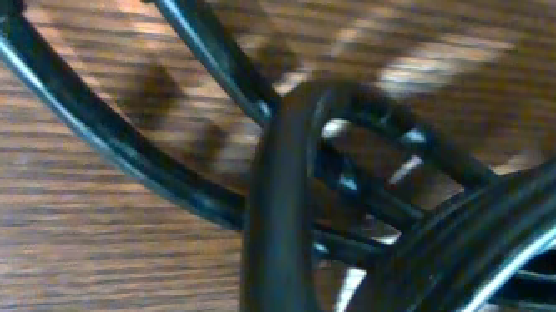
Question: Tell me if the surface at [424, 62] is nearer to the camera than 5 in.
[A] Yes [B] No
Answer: A

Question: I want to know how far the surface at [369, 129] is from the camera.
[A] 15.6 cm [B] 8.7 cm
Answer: B

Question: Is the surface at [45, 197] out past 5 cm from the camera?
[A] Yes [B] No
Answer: A

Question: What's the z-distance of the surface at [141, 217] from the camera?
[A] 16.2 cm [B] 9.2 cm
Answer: B

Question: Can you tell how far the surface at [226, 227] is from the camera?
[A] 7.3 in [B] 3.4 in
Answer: B

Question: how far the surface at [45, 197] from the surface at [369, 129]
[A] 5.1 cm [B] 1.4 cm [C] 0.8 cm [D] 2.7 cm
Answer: A

